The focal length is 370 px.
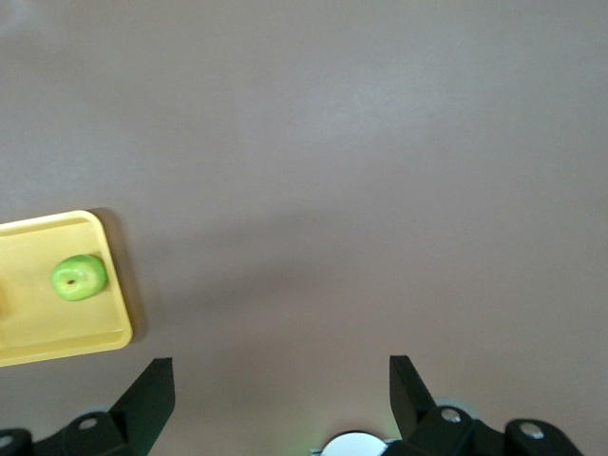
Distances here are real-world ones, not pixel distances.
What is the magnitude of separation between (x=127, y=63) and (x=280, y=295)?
474mm

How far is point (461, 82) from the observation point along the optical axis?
58.9 cm

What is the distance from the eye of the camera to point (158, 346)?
27.78 inches

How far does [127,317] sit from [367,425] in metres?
0.503

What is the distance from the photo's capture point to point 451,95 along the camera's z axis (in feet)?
1.947

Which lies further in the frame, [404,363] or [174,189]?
[174,189]

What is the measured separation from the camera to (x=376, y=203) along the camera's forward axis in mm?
633

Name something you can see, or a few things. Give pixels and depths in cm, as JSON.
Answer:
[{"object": "apple", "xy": [79, 276], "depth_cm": 61.1}, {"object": "tray", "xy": [67, 344], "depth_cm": 69.3}]

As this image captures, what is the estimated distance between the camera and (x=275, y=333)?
2.263 ft

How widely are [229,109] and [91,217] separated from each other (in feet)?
0.983

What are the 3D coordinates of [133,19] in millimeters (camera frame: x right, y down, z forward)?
(-280, -341, 590)

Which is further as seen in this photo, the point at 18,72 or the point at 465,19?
the point at 18,72

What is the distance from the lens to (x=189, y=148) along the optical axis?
0.628 m

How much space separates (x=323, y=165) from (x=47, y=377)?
0.689 m

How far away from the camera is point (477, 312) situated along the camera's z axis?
0.665 meters

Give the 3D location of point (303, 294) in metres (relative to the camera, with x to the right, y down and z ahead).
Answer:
(-0.005, 0.118, 0.672)

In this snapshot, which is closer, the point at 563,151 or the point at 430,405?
the point at 430,405

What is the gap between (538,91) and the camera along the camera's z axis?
0.586 m
